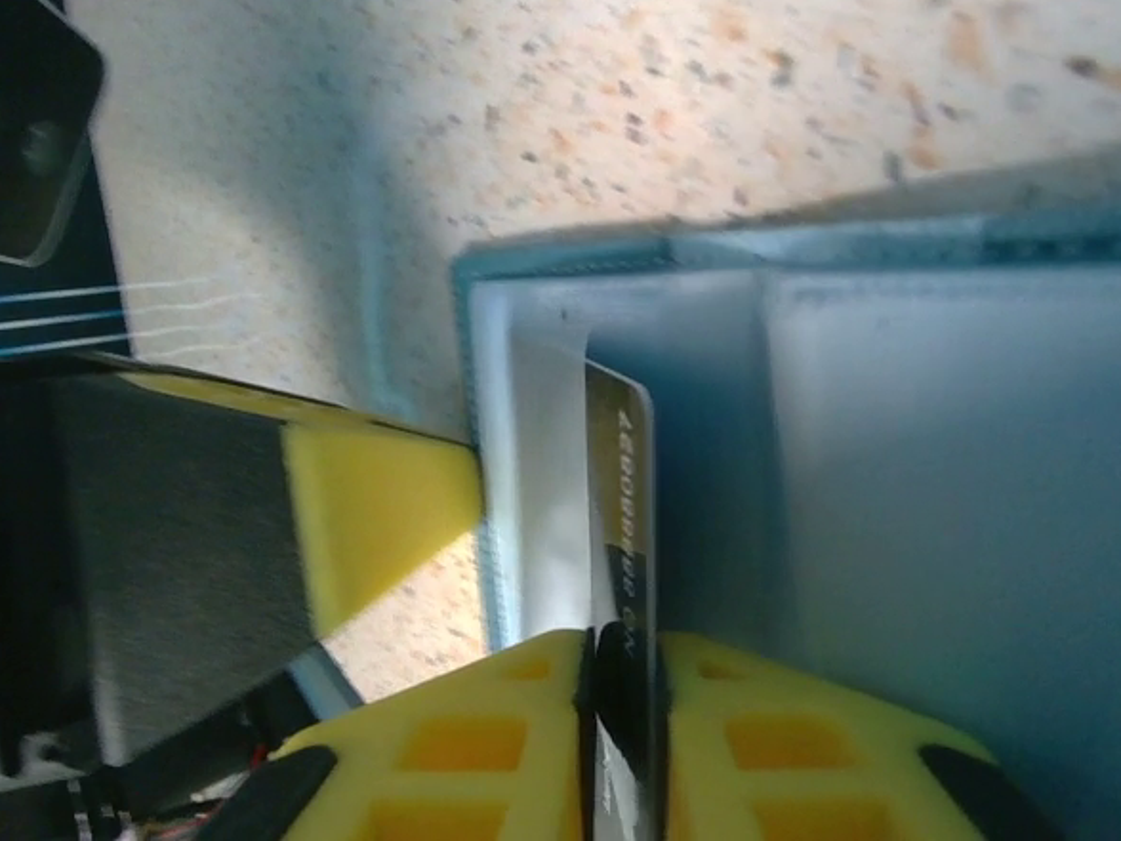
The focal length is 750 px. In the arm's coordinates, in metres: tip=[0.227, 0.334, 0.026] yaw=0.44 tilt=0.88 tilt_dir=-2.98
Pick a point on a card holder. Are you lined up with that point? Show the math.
Card holder: at (950, 479)
Going straight down, the gripper lands at: (622, 668)
Gap right in the image ≈ 0.032 m
Gap up in the image ≈ 0.029 m
Image right, in the arm's axes = (cos(yaw), sin(yaw)) = (cos(0.44), sin(0.44)) = (0.905, 0.426)
Image up, in the arm's axes = (-sin(yaw), cos(yaw)) = (-0.426, 0.905)
Move = gap right × image right + gap up × image up = 0.032 × (0.905, 0.426) + 0.029 × (-0.426, 0.905) = (0.017, 0.040) m
Target = tip + move = (0.227, 0.334) + (0.017, 0.040) = (0.244, 0.374) m
Length of the move = √(0.017² + 0.040²) = 0.043 m
Lined up (within 0.02 m)? 0.043 ≥ 0.02, so no
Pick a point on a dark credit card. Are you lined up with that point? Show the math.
Dark credit card: at (624, 479)
Going straight down, the gripper lands at: (622, 668)
Gap right in the image ≈ 0.002 m
Gap up in the image ≈ 0.026 m
Image right, in the arm's axes = (cos(yaw), sin(yaw)) = (cos(0.44), sin(0.44)) = (0.905, 0.426)
Image up, in the arm's axes = (-sin(yaw), cos(yaw)) = (-0.426, 0.905)
Move = gap right × image right + gap up × image up = 0.002 × (0.905, 0.426) + 0.026 × (-0.426, 0.905) = (-0.009, 0.024) m
Target = tip + move = (0.227, 0.334) + (-0.009, 0.024) = (0.218, 0.358) m
Length of the move = √((-0.009)² + 0.024²) = 0.026 m
Lined up (within 0.02 m)? 0.026 ≥ 0.02, so no
